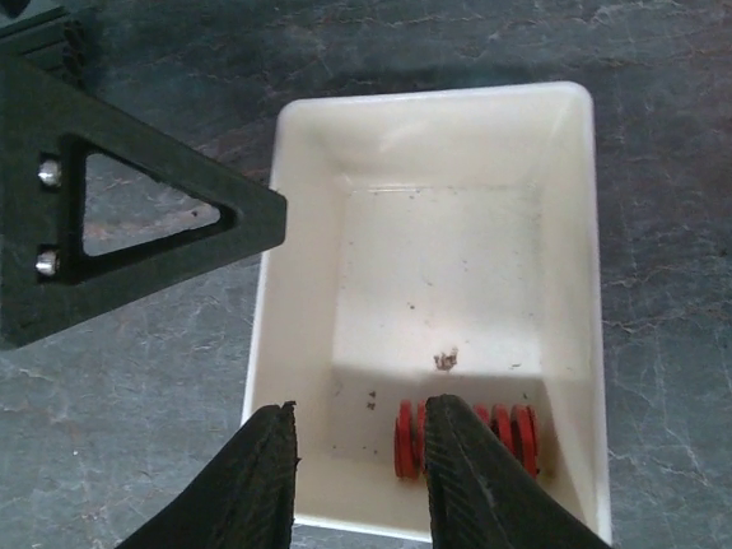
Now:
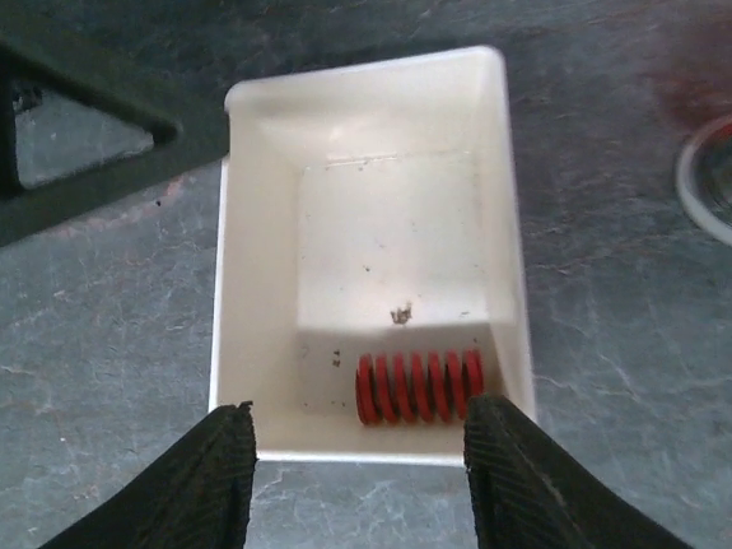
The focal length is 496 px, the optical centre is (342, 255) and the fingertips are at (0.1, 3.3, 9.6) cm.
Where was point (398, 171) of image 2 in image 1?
[452, 204]
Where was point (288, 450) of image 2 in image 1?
[311, 514]
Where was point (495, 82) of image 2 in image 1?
[579, 123]
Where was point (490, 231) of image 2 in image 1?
[552, 279]
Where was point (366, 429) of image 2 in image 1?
[401, 485]
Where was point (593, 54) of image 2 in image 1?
[679, 93]
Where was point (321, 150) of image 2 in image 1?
[371, 175]
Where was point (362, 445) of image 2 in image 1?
[396, 507]
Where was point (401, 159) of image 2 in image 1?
[457, 191]
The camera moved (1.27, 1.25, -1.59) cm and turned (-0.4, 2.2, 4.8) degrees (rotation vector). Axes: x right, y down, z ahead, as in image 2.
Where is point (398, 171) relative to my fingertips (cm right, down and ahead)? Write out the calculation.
Match in image 1: (452, 204)
Lens distortion: small
With the camera's turn undone = (452, 204) rotated by (0.4, -2.2, -4.8) degrees = (428, 193)
Disparity in x = 428 − 398 = 30 px
Pixels from centre = 428 − 342 = 86 px
Depth = (focal length × move right − pixels from centre × move ahead) ÷ disparity = (496 × 1.27 − 86 × (-1.59)) ÷ 30 = (629.92 − (-136.74)) ÷ 30 = 766.66 ÷ 30 = 25.6 cm
Right of the camera = (x − centre x) × depth ÷ focal length = (398 − 342) × 25.6 ÷ 496 = 2.9 cm
Down from the camera = (y − centre y) × depth ÷ focal length = (171 − 255) × 25.6 ÷ 496 = -4.3 cm
Offset = (right, down, depth) − fingertips = (2.9, -4.3, 25.6) − (0.1, 3.3, 9.6) = (2.8, -7.6, 16.0) cm
Would closing now pinch that exact spot? no
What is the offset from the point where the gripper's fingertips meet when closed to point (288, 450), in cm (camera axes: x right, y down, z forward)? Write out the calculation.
Match in image 1: (311, 514)
Lens distortion: small
With the camera's turn undone = (311, 514) rotated by (0.4, -2.2, -4.8) degrees = (314, 513)
Disparity in y = 513 − 450 = 63 px
Pixels from centre = 513 − 255 = 258 px
Depth = (focal length × move down − pixels from centre × move ahead) ÷ disparity = (496 × 1.25 − 258 × (-1.59)) ÷ 63 = (620 − (-410.22)) ÷ 63 = 1030.22 ÷ 63 = 16.4 cm
Right of the camera = (x − centre x) × depth ÷ focal length = (288 − 342) × 16.4 ÷ 496 = -1.8 cm
Down from the camera = (y − centre y) × depth ÷ focal length = (450 − 255) × 16.4 ÷ 496 = 6.4 cm
Offset = (right, down, depth) − fingertips = (-1.8, 6.4, 16.4) − (0.1, 3.3, 9.6) = (-1.9, 3.1, 6.8) cm
Would closing now pinch that exact spot? no
